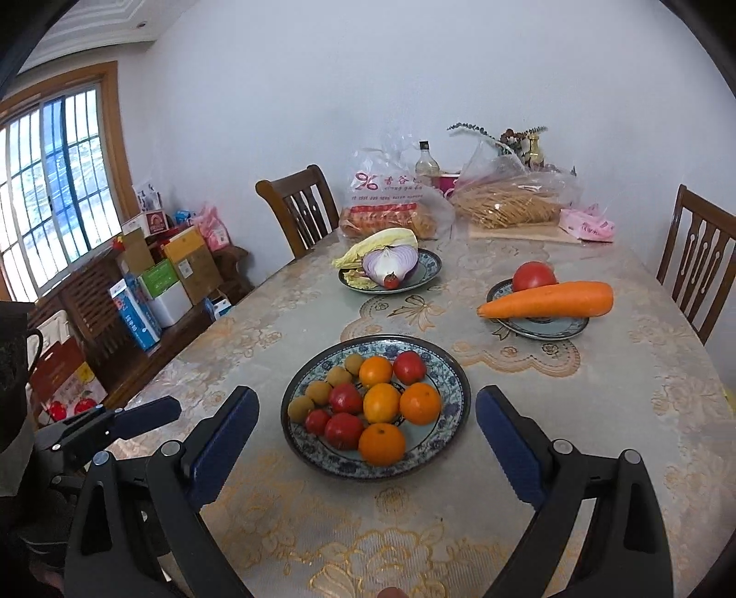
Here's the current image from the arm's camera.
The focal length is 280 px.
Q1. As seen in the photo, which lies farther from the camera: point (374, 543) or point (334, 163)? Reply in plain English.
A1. Point (334, 163) is further.

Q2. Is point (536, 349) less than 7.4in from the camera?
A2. No.

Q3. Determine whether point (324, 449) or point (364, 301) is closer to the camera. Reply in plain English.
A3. That would be point (324, 449).

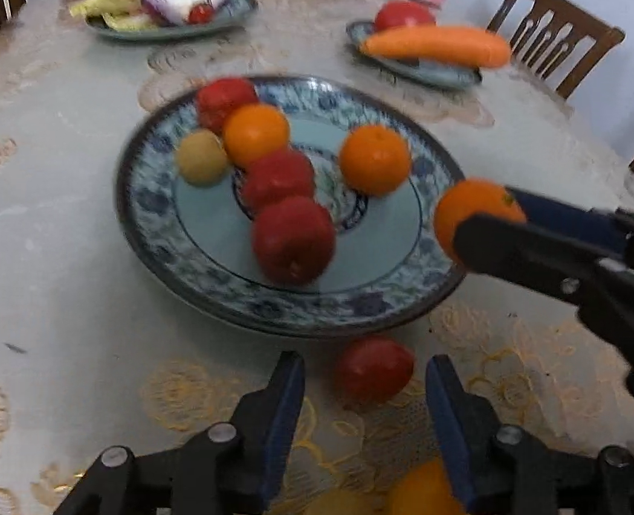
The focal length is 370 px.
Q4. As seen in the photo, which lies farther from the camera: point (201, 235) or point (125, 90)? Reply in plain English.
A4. Point (125, 90) is further.

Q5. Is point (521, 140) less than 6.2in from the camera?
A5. No.

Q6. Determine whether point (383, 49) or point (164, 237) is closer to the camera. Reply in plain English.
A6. That would be point (164, 237).

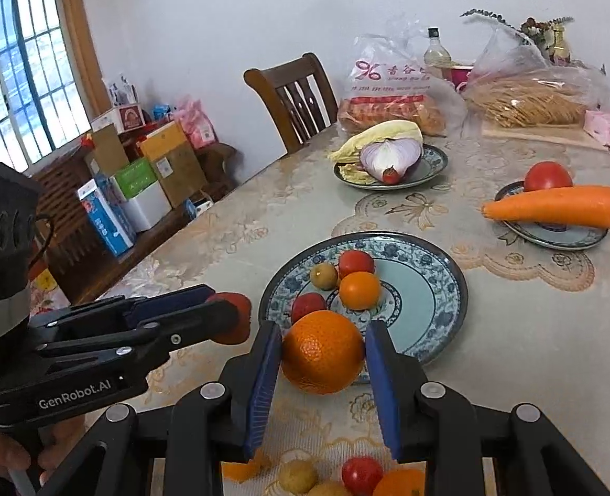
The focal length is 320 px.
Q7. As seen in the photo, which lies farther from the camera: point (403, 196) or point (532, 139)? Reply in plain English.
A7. Point (532, 139) is further.

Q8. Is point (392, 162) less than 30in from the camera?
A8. Yes.

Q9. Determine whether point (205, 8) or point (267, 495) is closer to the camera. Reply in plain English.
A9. That would be point (267, 495).

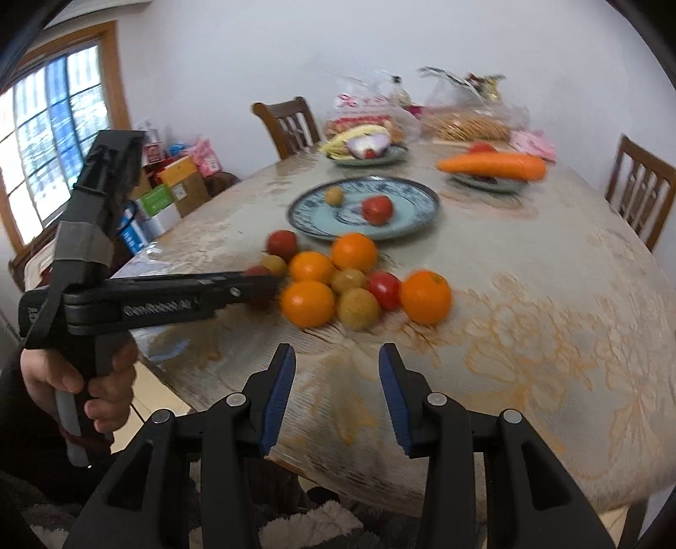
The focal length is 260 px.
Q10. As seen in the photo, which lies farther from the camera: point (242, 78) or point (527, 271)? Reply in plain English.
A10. Point (242, 78) is further.

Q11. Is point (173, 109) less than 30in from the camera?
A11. No.

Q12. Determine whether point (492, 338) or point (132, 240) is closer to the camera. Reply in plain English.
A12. That would be point (492, 338).

